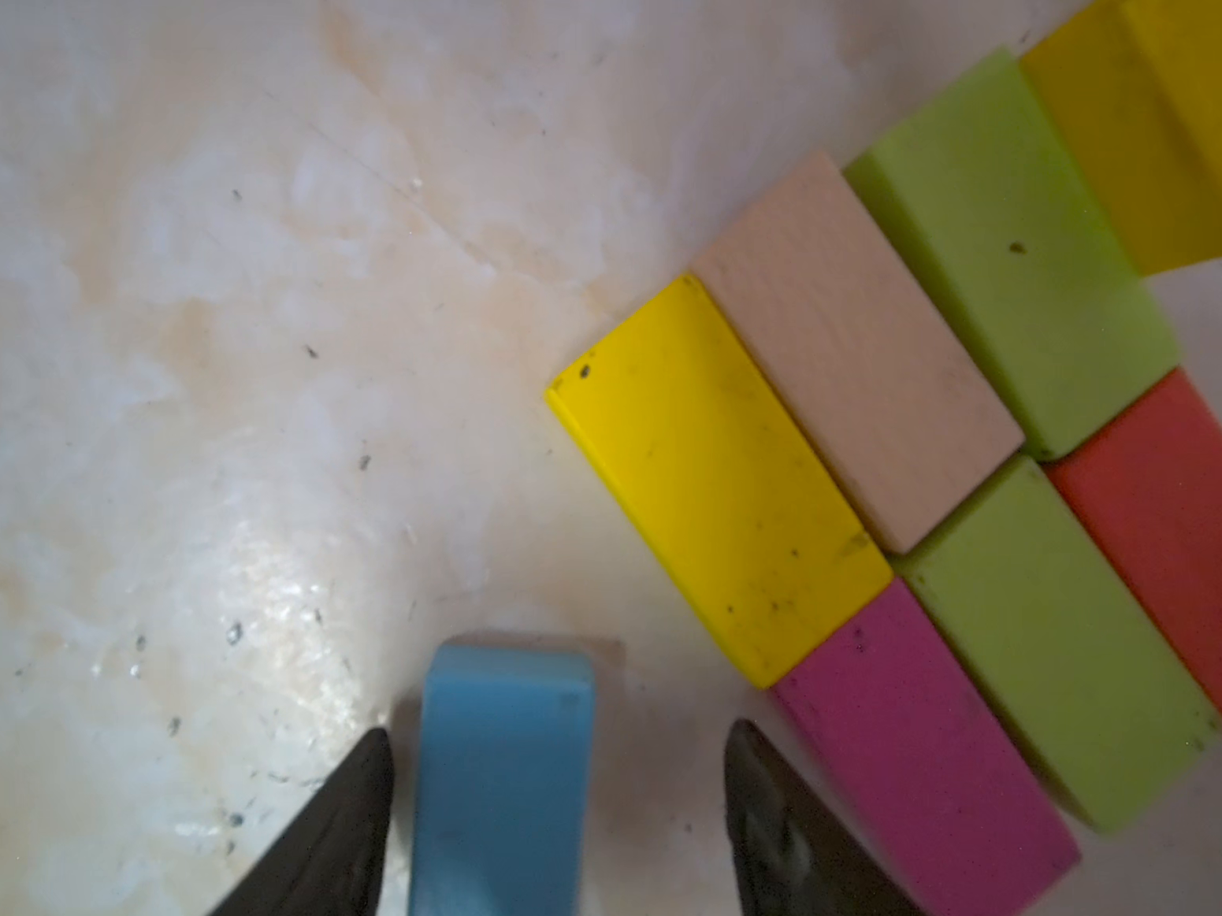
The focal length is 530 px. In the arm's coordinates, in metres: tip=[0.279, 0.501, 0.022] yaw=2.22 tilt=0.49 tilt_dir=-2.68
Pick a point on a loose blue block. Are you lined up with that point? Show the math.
Loose blue block: pixel (499, 817)
Spot straight below the gripper: (549, 769)
Offset right in the picture: about -0.010 m
Offset up in the picture: about -0.003 m
Picture right, in the arm's axes = (cos(yaw), sin(yaw)) = (cos(2.22), sin(2.22)) = (-0.605, 0.797)
Picture up, in the arm's axes = (-sin(yaw), cos(yaw)) = (-0.797, -0.605)
Move = offset right * picture right + offset up * picture up = -0.010 * (-0.605, 0.797) + (-0.003) * (-0.797, -0.605) = (0.008, -0.006) m
Target = tip + move = (0.279, 0.501) + (0.008, -0.006) = (0.287, 0.495) m
Distance to move = sqrt(0.008^2 + (-0.006)^2) = 0.010 m
Lined up (within 0.02 m)? 0.010 < 0.02, so yes
